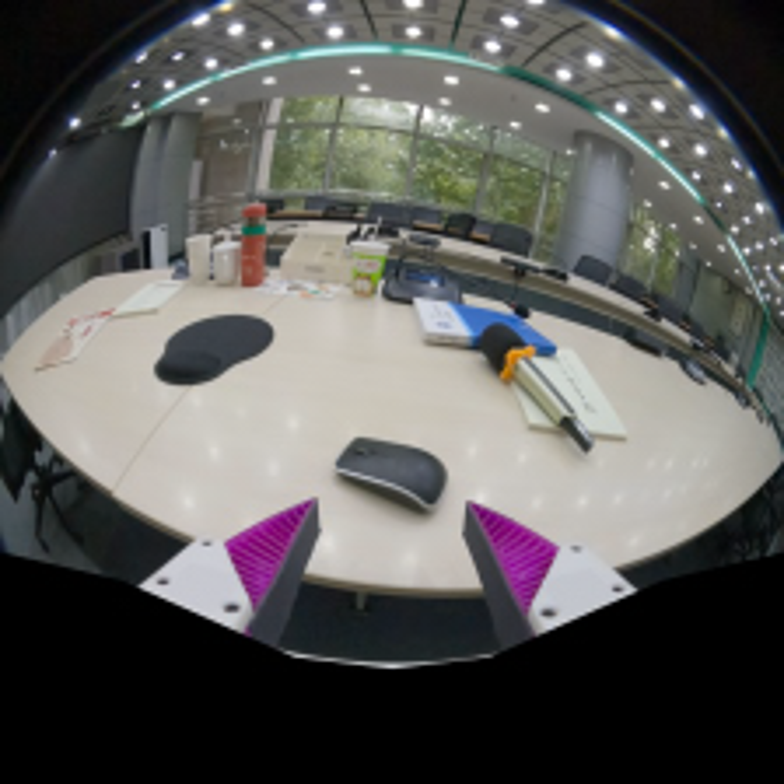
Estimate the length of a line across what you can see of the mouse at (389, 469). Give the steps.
Physical size ≈ 10.0 cm
Edges: (343, 454), (442, 487)
Apparent size = √((442 − 343)² + (487 − 454)²) = 104 px
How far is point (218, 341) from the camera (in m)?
0.458
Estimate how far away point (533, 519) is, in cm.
27.1
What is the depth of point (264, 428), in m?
0.326
